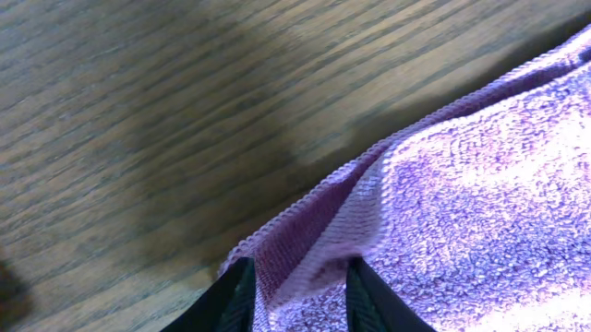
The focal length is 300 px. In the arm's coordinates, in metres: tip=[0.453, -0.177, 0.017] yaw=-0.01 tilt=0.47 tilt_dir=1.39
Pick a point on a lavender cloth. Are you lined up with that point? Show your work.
Lavender cloth: at (458, 204)
Where the gripper would land: (291, 256)
Offset right in the image ≈ 0.065 m
Offset up in the image ≈ 0.021 m
Image right, in the arm's axes = (cos(yaw), sin(yaw)) = (cos(-0.01), sin(-0.01)) = (1.000, -0.010)
Image up, in the arm's axes = (-sin(yaw), cos(yaw)) = (0.010, 1.000)
Move = offset right · image right + offset up · image up = 0.065 · (1.000, -0.010) + 0.021 · (0.010, 1.000) = (0.065, 0.020) m
New position = tip + move = (0.453, -0.177) + (0.065, 0.020) = (0.518, -0.157) m
Distance to move = √(0.065² + 0.020²) = 0.068 m
Lined up (within 0.02 m)? 0.068 ≥ 0.02, so no
